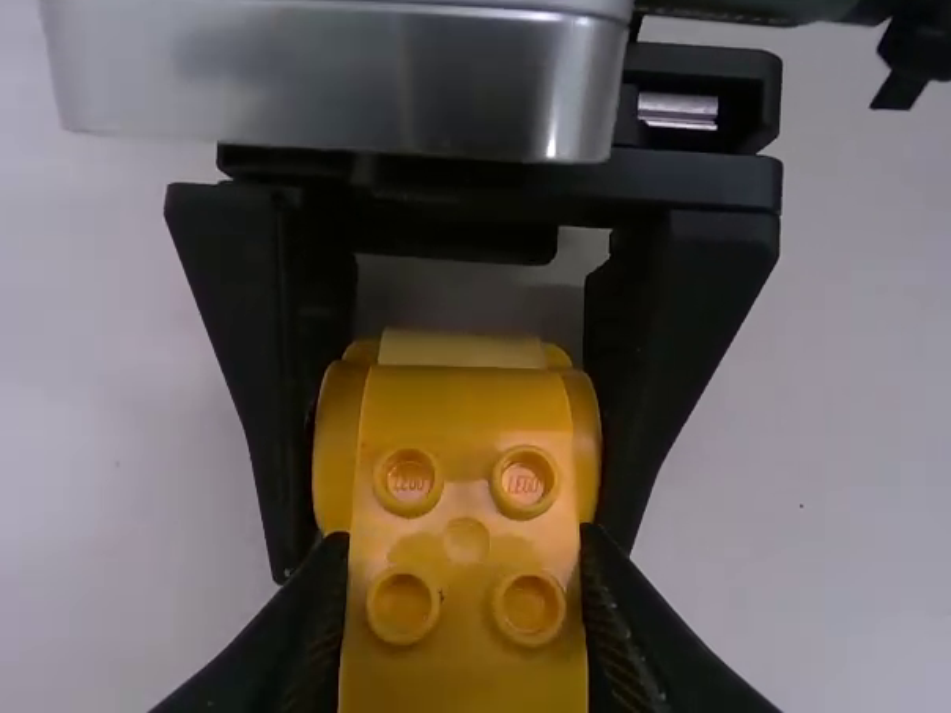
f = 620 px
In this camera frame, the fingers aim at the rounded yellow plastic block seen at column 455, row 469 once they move up.
